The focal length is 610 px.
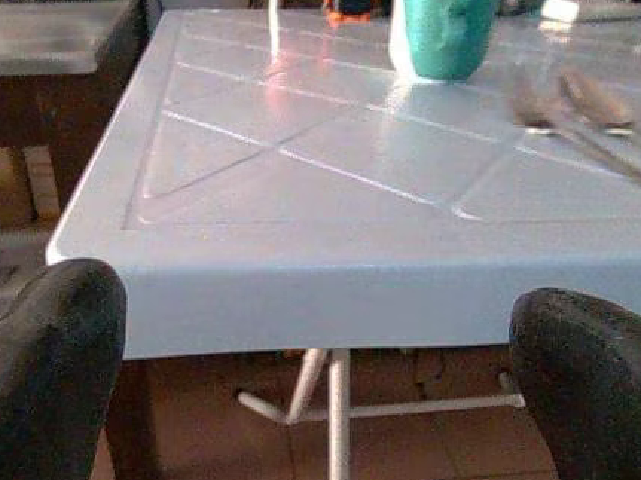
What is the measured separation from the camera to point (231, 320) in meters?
0.224

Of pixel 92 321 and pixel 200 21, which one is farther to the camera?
pixel 200 21

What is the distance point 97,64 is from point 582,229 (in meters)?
0.466

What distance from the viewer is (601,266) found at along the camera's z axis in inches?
9.46

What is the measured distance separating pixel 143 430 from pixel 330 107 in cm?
60.4

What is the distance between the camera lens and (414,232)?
248mm

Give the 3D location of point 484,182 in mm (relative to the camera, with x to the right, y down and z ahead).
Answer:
(79, -28, 301)

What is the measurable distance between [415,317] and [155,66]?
1.229ft

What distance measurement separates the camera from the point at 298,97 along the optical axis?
1.413 feet

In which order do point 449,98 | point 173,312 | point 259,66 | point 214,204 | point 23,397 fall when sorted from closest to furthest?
point 23,397 → point 173,312 → point 214,204 → point 449,98 → point 259,66

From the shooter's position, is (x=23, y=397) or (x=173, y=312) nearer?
(x=23, y=397)

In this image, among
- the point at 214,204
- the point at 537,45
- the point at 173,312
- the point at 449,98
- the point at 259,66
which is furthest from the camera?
the point at 537,45

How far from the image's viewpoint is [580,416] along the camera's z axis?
83 mm

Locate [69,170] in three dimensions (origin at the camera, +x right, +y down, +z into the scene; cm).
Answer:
(-26.0, -7.2, 61.2)

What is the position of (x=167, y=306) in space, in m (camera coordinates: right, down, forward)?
(-0.056, 0.024, 0.219)

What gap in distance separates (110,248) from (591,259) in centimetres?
18.3

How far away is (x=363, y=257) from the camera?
8.91 inches

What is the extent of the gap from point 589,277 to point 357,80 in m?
0.287

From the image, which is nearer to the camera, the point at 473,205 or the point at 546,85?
the point at 473,205

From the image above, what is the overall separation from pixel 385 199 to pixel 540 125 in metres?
0.153

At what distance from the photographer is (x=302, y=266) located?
0.222 meters

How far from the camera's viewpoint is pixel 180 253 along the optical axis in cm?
22.1

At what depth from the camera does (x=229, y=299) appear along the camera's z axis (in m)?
0.221
